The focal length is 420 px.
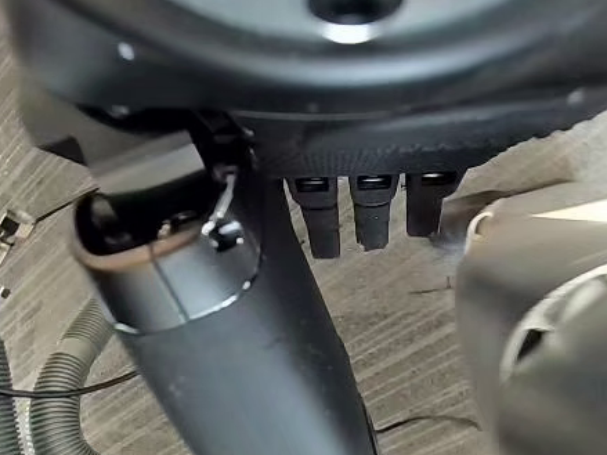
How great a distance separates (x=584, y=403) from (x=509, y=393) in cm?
3.9

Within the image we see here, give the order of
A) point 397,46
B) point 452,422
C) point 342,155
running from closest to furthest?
point 397,46 < point 342,155 < point 452,422

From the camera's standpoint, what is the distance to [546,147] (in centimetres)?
57.3

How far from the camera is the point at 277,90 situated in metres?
0.06

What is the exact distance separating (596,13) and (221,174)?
0.170 ft

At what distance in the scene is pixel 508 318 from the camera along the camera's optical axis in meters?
0.22

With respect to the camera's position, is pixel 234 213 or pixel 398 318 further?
pixel 398 318

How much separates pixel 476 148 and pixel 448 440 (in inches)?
27.74

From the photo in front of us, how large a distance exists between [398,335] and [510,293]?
1.460 feet

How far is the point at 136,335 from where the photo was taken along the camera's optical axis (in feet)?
0.22

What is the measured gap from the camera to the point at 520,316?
8.19 inches

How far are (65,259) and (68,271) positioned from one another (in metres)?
0.03

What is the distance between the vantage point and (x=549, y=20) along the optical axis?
1.95 inches

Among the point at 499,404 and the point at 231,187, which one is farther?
the point at 499,404

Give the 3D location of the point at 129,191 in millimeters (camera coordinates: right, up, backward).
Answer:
(-27, 5, -67)

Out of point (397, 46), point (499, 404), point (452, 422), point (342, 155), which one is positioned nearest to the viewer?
point (397, 46)

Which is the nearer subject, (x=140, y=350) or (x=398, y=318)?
(x=140, y=350)

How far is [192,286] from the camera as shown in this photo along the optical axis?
2.54 inches

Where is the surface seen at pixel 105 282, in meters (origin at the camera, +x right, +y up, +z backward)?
(-0.030, -0.009, -0.064)

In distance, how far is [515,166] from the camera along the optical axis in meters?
0.59

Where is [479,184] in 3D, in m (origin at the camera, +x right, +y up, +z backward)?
(0.253, 0.061, -0.603)

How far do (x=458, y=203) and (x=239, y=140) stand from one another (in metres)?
0.59

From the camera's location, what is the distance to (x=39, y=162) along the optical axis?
856 millimetres
